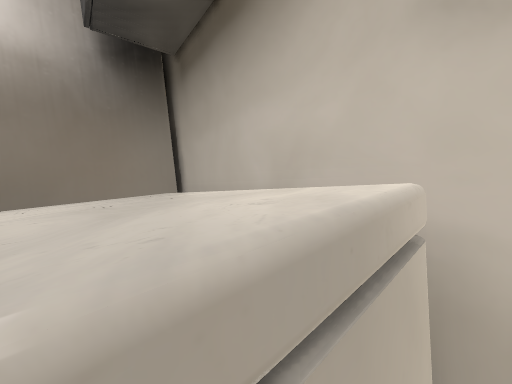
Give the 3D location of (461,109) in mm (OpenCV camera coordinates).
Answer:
(303, -122, 313)

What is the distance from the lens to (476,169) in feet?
1.01

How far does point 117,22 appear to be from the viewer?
0.79 m

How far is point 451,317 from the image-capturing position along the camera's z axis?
34.8 cm

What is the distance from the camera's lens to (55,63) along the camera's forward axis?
31.36 inches

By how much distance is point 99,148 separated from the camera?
880mm

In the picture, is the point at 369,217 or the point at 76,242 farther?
the point at 369,217

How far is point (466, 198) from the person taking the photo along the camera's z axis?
319 millimetres

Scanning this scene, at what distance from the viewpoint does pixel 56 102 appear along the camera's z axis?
796mm

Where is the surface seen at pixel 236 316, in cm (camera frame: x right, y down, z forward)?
(-0.6, 4.0, 6.8)

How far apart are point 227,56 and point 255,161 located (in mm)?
375

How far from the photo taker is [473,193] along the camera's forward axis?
1.027 feet

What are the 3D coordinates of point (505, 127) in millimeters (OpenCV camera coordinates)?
(334, -86, 284)

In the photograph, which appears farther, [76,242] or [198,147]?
[198,147]

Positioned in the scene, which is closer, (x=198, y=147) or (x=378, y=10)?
(x=378, y=10)

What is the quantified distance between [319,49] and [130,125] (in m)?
0.86

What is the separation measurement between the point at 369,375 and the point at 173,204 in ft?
0.81

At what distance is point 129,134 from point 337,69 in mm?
897

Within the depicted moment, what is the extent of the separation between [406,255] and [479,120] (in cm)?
25.4

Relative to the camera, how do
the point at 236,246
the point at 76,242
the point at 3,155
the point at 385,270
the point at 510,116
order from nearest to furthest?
the point at 236,246
the point at 76,242
the point at 385,270
the point at 510,116
the point at 3,155

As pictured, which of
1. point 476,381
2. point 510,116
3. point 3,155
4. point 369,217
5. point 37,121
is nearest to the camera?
point 369,217

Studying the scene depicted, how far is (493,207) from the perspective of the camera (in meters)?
0.30

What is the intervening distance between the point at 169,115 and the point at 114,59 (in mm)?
313
